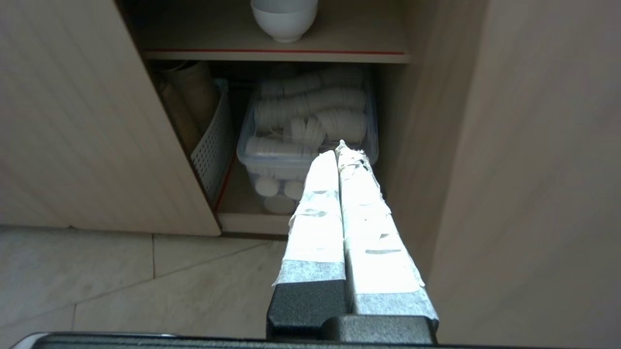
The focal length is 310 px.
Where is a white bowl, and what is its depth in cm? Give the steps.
Location: (283, 16)
Endpoints: (256, 21), (313, 21)
Size in the image = 313 − 256 = 57 px
Real size ≈ 9.7 cm
Depth = focal length × real size ÷ size in the image = 310 × 9.7 ÷ 57 = 52.8 cm
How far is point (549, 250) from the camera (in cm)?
22.5
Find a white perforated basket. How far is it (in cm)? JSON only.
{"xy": [212, 154], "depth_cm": 81.6}
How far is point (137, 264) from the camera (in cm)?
83.8
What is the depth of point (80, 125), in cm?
54.6
